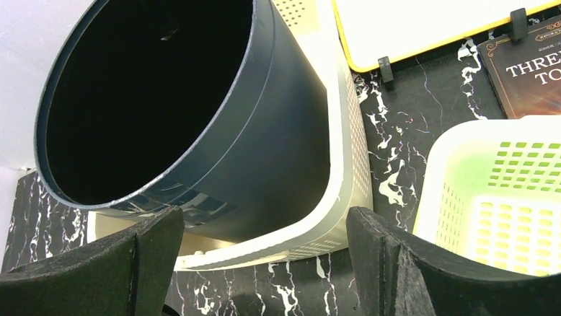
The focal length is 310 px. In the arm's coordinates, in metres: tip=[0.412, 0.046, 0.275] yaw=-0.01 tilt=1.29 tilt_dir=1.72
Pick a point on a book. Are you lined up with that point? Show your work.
Book: at (545, 72)
Where the gripper would land if lowered straight down: (316, 236)
Gap right in the picture ≈ 0.207 m
Gap up in the picture ≈ 0.186 m
Picture right, in the arm's axes = (cos(yaw), sin(yaw)) = (cos(-0.01), sin(-0.01)) = (1.000, -0.010)
Picture up, in the arm's axes = (-sin(yaw), cos(yaw)) = (0.010, 1.000)
Move = gap right × picture right + gap up × picture up = 0.207 × (1.000, -0.010) + 0.186 × (0.010, 1.000) = (0.209, 0.184) m
New position = tip + move = (0.412, 0.046) + (0.209, 0.184) = (0.621, 0.230) m
Distance to move = √(0.209² + 0.184²) = 0.278 m
Lined up (within 0.02 m)? 0.278 ≥ 0.02, so no
